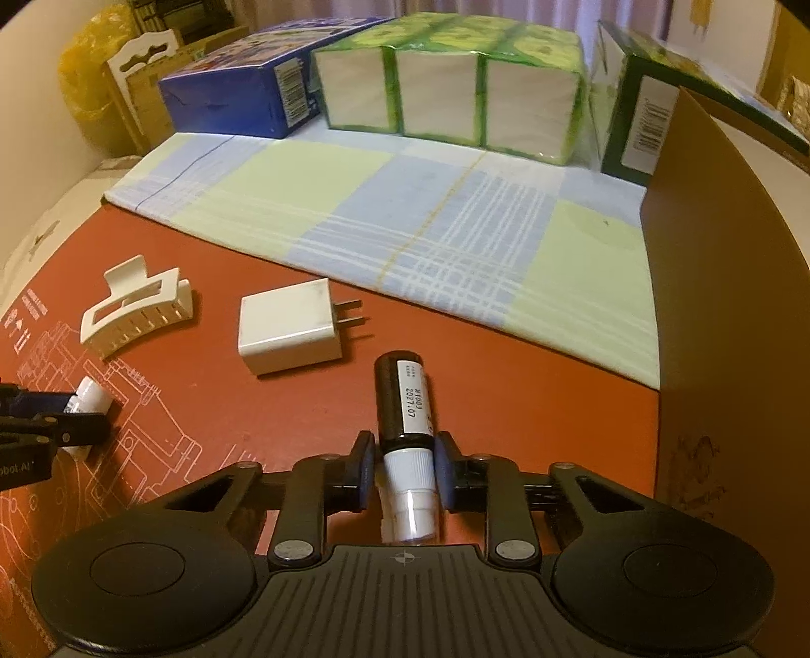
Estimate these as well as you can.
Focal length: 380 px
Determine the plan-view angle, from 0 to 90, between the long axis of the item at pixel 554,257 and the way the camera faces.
approx. 64 deg
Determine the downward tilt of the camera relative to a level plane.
approx. 54 deg
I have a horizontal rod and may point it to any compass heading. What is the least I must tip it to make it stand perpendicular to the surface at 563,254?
approx. 90 deg
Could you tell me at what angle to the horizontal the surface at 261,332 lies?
approx. 2 deg
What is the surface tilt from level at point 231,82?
approx. 89 deg
